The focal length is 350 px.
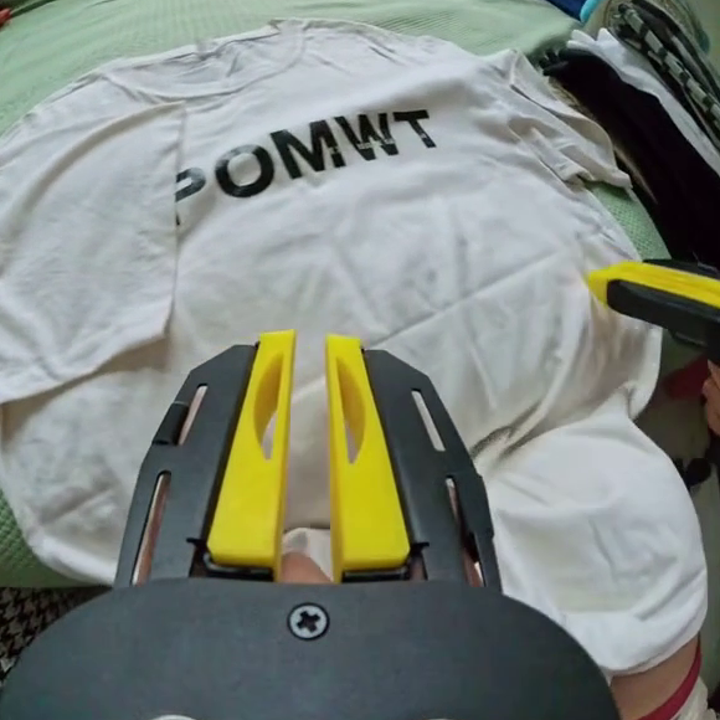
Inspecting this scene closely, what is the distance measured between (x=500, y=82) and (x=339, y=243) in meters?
0.31

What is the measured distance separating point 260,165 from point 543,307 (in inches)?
8.89

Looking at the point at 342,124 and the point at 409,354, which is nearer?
the point at 409,354

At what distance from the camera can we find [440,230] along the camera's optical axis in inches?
9.32

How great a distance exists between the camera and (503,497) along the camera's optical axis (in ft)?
0.67

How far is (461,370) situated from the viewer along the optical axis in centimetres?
21.4

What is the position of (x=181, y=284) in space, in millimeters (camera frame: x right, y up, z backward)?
(-108, 46, -192)

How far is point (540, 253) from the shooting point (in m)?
0.25

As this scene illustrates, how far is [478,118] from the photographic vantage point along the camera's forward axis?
286 mm

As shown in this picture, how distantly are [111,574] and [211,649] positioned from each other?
19.2cm

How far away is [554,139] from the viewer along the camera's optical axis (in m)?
0.30

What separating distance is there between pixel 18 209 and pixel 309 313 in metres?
0.24

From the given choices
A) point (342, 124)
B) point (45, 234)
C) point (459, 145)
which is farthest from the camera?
point (459, 145)

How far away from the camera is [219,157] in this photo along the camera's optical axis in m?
0.21

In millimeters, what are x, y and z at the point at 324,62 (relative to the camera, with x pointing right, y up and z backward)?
(-27, 304, -280)

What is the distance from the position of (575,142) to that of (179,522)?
46.5 centimetres

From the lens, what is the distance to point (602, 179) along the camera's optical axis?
29.9cm

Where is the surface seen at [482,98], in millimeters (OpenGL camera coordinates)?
(133, 264, -290)

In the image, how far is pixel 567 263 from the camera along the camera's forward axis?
0.25 meters

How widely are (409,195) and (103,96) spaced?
29.6 cm

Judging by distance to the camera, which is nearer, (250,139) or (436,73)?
(250,139)

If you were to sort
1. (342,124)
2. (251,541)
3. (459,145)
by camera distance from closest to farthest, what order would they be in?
1. (251,541)
2. (342,124)
3. (459,145)

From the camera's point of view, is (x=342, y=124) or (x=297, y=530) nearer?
(x=297, y=530)
